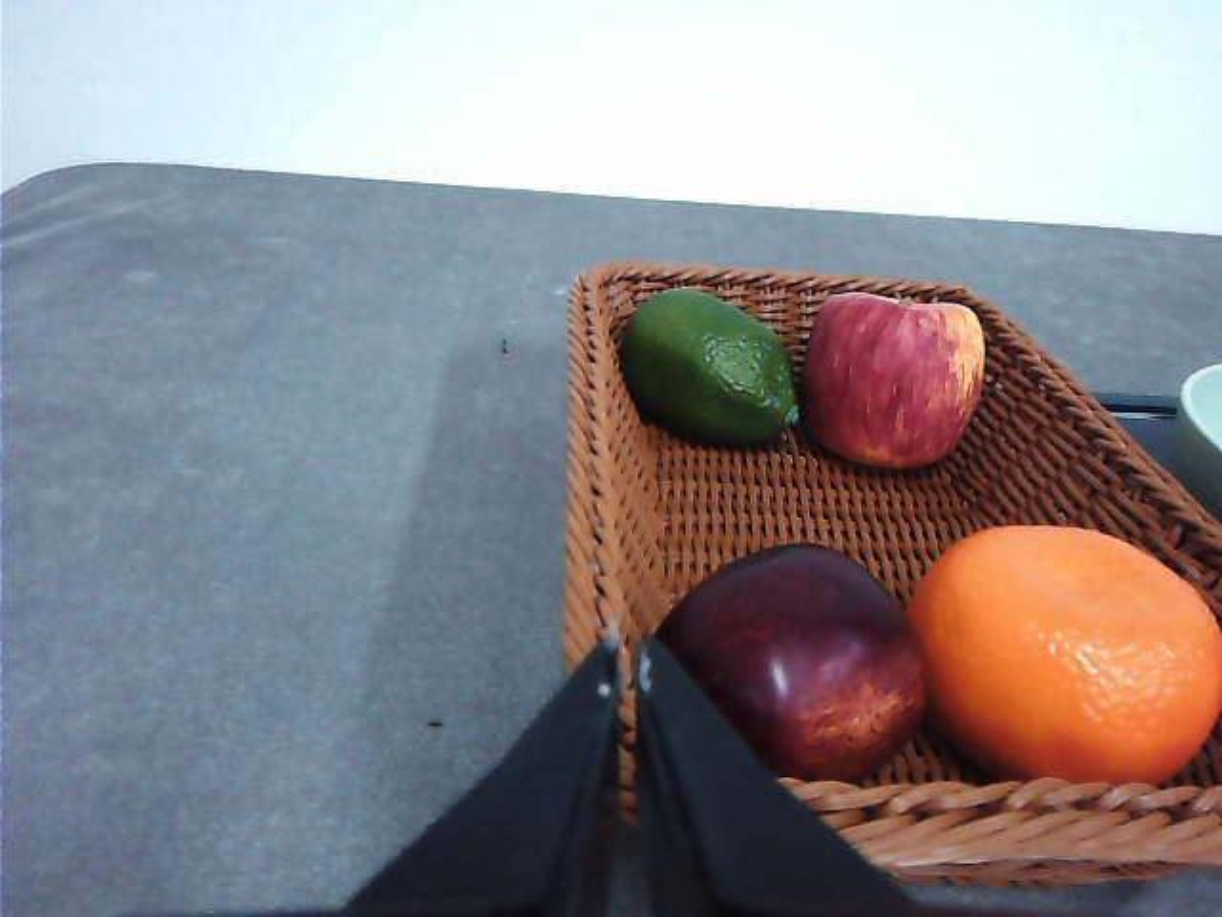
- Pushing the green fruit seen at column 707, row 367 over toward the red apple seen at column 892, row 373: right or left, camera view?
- right
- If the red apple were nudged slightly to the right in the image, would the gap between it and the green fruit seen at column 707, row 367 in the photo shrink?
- no
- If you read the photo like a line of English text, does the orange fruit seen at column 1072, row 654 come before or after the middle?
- after
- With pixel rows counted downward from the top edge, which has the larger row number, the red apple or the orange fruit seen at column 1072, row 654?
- the orange fruit
